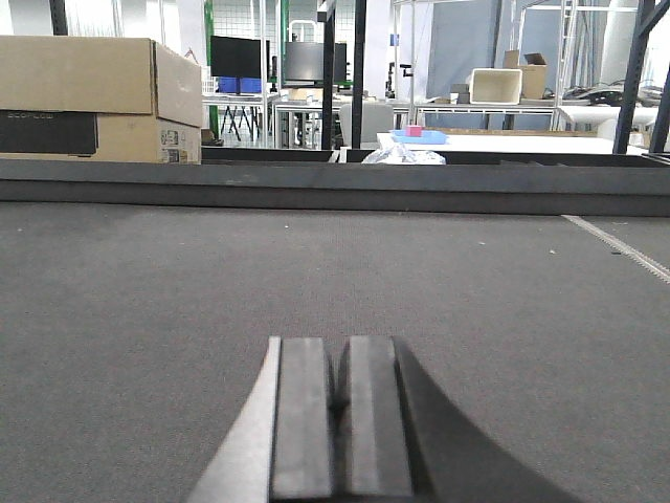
From where the picture was taken, the point at 243,177 is about 90.1 cm away.
Comparing the point at 622,333 with the point at 409,222, the object at greater depth is the point at 409,222.
The distance separating the point at 622,333 and the point at 409,222 is roughly 39.1 cm.
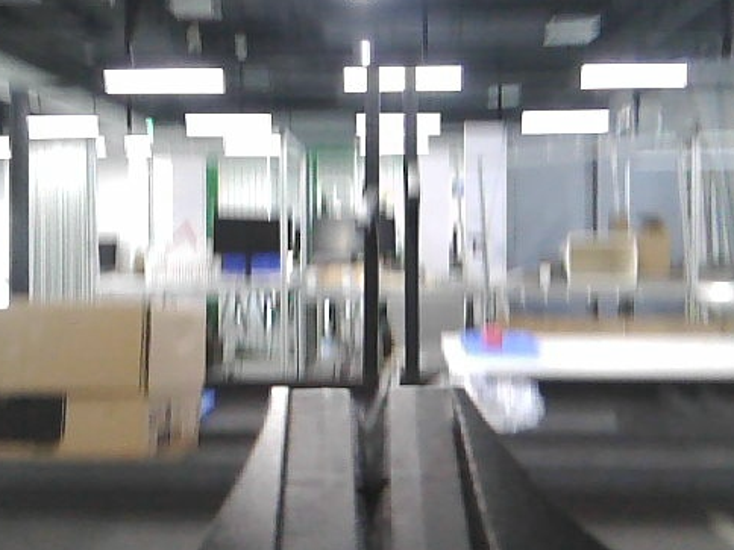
From where the picture was taken, the point at 11,314 is about 101.0 cm away.
Comparing the point at 188,446 with the point at 226,517, the object at greater depth is the point at 188,446.
The distance separating the point at 188,446 and the point at 43,537 is roughly 25.9 cm.
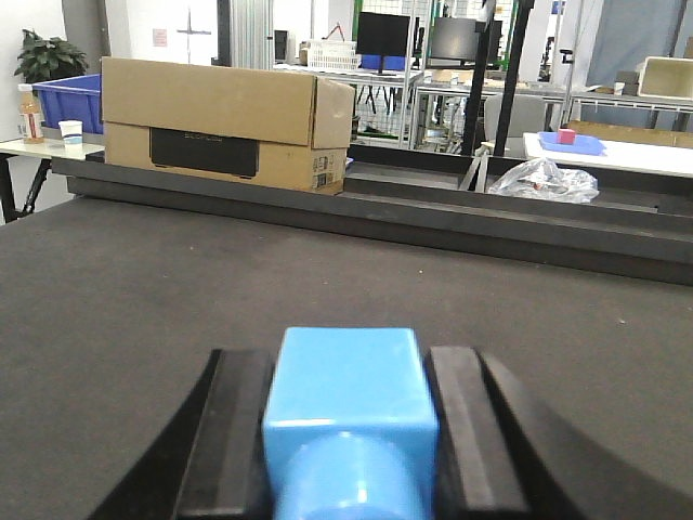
From where the picture was taken, the point at 677,280 is about 87.6 cm away.
Comparing the point at 212,224 with the point at 650,441, the object at greater depth is the point at 212,224.
The distance separating the point at 636,224 and the point at 629,241 is roughly 19.9 cm.
